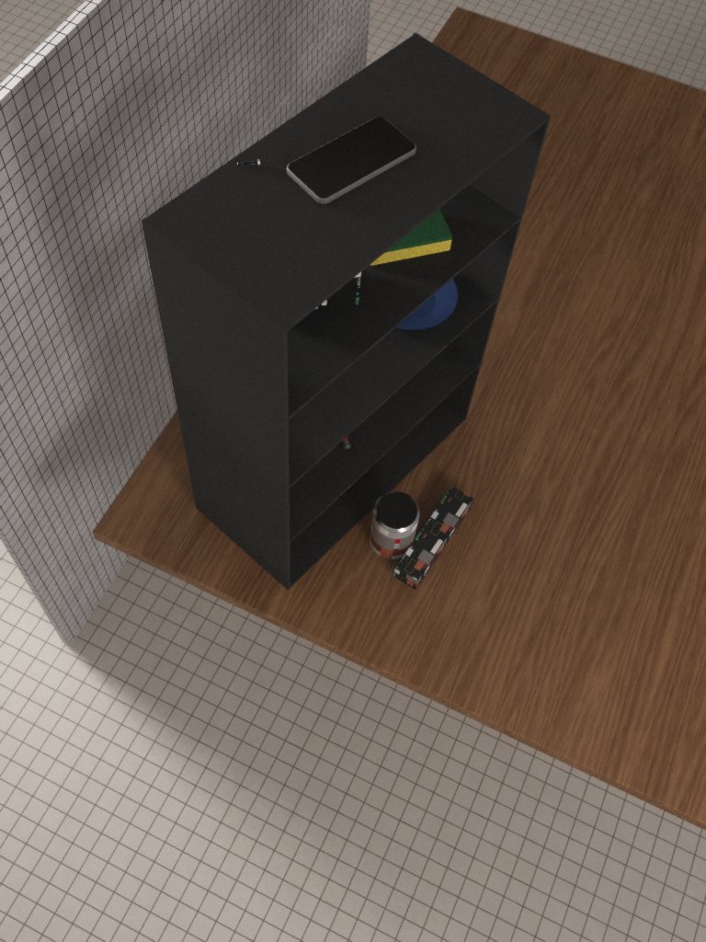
The direct distance between point (349, 242) and the phone at pixel (350, 159) works out to 0.12 meters.
The direct distance between the can at pixel (393, 524) and the box at pixel (433, 537) works out to 0.10 meters.
The direct distance between point (451, 616) and point (598, 124) works out to 1.25 meters.
The direct distance between point (479, 671) and point (431, 523) works out to 0.25 meters.
The direct distance between point (406, 243) and point (261, 86) works out to 1.02 meters.
Comparing the phone at pixel (350, 159) with the box at pixel (433, 537), the nearer to the camera is the phone.
The distance from the camera to the can at pixel (393, 524) is 1.54 meters.
